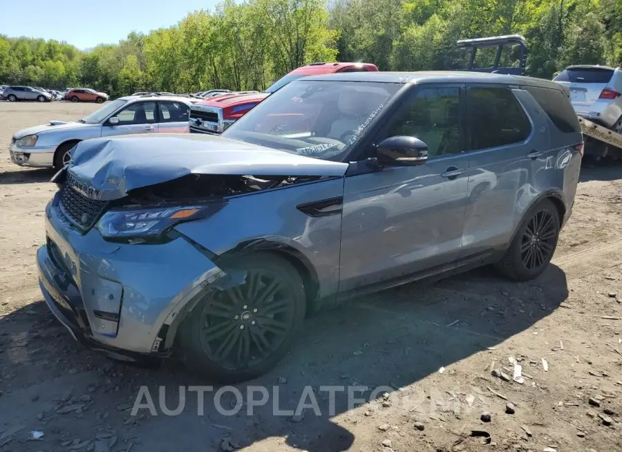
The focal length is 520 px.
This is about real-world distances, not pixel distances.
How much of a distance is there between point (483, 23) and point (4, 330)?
54272 mm

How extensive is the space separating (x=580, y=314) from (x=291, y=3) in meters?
51.6

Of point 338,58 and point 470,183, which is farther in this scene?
point 338,58

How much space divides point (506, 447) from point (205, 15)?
215 feet

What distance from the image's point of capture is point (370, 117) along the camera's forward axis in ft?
12.3

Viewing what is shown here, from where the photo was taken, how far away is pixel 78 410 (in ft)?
9.70

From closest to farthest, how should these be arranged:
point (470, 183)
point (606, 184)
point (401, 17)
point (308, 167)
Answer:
1. point (308, 167)
2. point (470, 183)
3. point (606, 184)
4. point (401, 17)

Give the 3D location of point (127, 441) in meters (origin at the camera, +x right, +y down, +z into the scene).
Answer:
(-0.96, 1.13, 2.73)

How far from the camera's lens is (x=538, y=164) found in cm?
475

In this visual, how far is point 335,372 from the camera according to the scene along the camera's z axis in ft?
11.3

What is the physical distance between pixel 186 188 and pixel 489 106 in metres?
2.79

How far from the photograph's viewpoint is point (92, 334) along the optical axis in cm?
289

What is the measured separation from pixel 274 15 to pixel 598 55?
29561 millimetres

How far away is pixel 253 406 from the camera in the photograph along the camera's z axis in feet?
10.1

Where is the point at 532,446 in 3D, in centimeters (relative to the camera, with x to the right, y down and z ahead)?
(120, 120, 282)

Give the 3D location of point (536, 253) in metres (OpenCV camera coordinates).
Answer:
(2.20, 0.27, 5.07)

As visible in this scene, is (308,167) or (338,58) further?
(338,58)

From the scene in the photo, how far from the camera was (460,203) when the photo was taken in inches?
163

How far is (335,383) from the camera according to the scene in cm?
333

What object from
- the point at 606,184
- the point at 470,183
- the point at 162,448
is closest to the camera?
the point at 162,448

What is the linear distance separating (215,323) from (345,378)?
0.96m

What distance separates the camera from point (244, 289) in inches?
122

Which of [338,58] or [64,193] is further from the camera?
[338,58]
